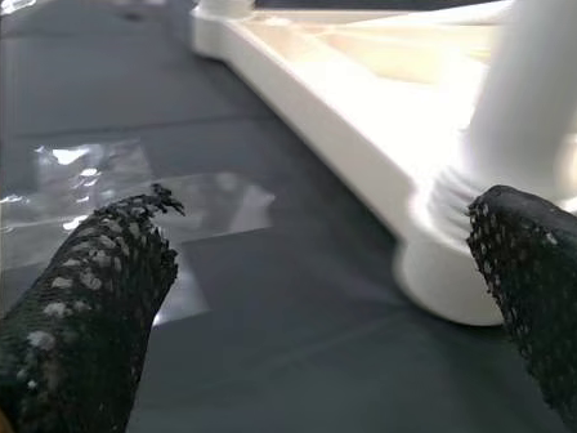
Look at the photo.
Input: How far does the spot at (423,224) lie from the point of view of this shot? Answer in inches. Leave out the unit.
Output: 8.1
Input: What's the spatial distance between the spot at (137,123) and the spot at (227,86)? Answer in inches. Leave out the unit.
Output: 3.7
Input: The spot at (137,123) — depth? Answer in inches. Leave out the unit.
Output: 13.0
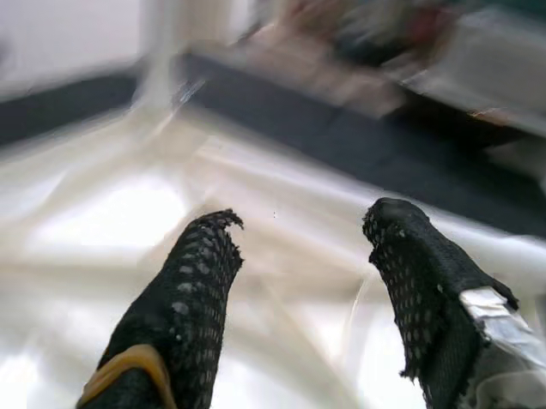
Input: How far does the spot at (179,355) lie from the point of view of this shot? Answer in inches. Leave out the unit.
Output: 2.3
Input: What's the spatial distance between the spot at (160,135) and the spot at (179,355)? Answer in inches. Leave out the unit.
Output: 13.3
Input: The spot at (160,135) — depth? Answer in inches. Leave out the unit.
Output: 14.4
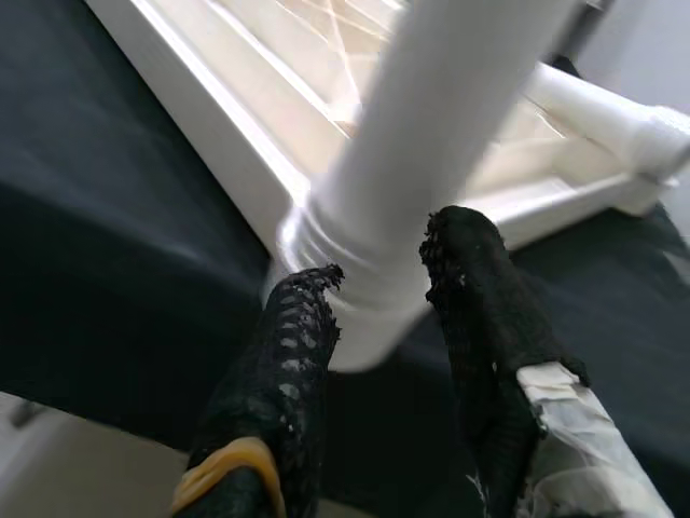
Input: How far does the spot at (387,158) lie from the point of view of this shot? Answer in inches. Leave out the unit.
Output: 4.2
Input: What's the spatial distance between the spot at (80,132) and the spot at (452,339)? Answer in inches. Leave out the unit.
Output: 8.0
Input: The spot at (482,302) — depth? Answer in inches. Leave out the unit.
Output: 2.7
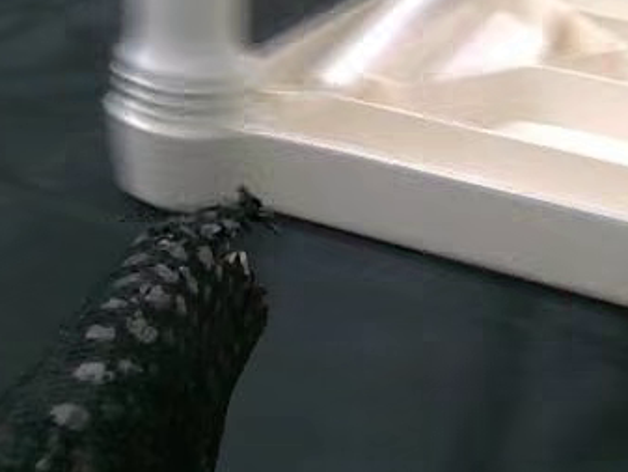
Input: How far does the spot at (498,334) lie from the point of view of this shot? Answer in inches. Leave out the unit.
Output: 9.3
Input: What's the spatial distance between the spot at (498,334) and the spot at (418,415)? Answer in inches. Leave out the unit.
Output: 1.8
Input: The spot at (21,27) — depth? Answer in inches. Leave out the unit.
Output: 18.6
